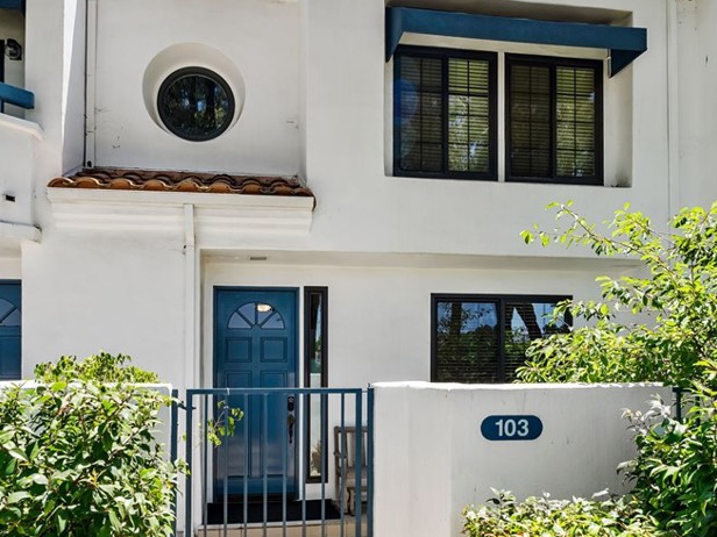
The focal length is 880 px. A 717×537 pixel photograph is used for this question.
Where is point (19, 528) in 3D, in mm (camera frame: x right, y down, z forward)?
(-1669, 1287, 4521)

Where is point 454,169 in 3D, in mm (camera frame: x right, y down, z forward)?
(1214, -1254, 10936)

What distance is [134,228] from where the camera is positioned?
990 cm

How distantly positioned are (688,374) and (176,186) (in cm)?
596

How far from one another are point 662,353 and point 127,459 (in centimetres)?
363

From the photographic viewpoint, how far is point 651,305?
6205 mm

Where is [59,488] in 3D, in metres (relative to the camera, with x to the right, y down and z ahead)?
(-1.50, 1.11, 4.60)

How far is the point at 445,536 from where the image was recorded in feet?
18.4

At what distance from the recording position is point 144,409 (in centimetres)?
506

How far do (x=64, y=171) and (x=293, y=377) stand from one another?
3.67 metres

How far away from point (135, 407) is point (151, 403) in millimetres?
151

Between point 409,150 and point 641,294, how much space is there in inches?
198

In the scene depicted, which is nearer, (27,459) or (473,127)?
(27,459)

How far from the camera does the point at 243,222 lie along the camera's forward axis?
9.94 meters

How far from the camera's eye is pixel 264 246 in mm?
10038

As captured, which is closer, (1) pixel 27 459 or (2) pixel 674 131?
(1) pixel 27 459

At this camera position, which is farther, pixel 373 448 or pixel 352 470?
pixel 352 470

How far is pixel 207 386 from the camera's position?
1108 cm

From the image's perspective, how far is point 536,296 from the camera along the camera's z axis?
1150cm

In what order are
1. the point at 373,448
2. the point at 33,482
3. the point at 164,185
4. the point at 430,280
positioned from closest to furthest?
the point at 33,482 → the point at 373,448 → the point at 164,185 → the point at 430,280

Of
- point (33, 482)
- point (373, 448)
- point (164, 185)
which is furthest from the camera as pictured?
point (164, 185)

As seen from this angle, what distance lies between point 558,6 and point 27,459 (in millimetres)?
8478

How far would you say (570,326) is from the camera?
11.4 meters
